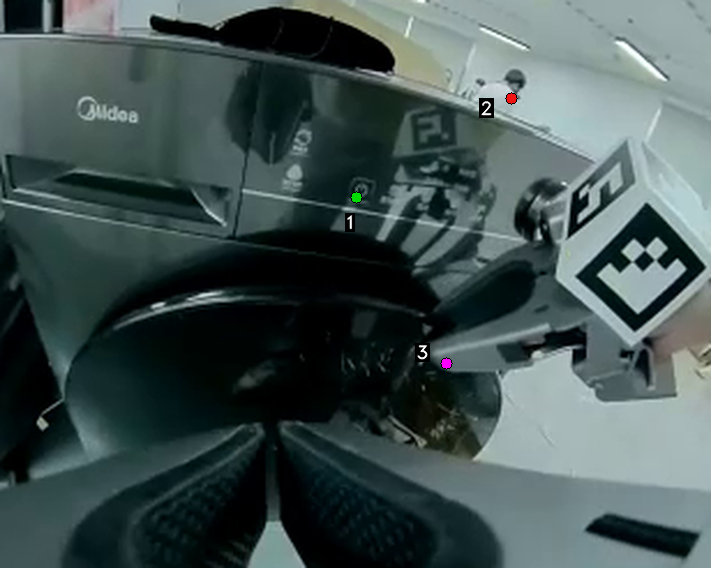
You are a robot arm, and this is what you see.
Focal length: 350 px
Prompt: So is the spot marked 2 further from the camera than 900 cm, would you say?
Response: nope

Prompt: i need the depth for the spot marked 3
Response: 26.1 cm

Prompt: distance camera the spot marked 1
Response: 26.3 cm

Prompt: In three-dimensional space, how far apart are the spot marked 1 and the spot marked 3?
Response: 14.0 cm

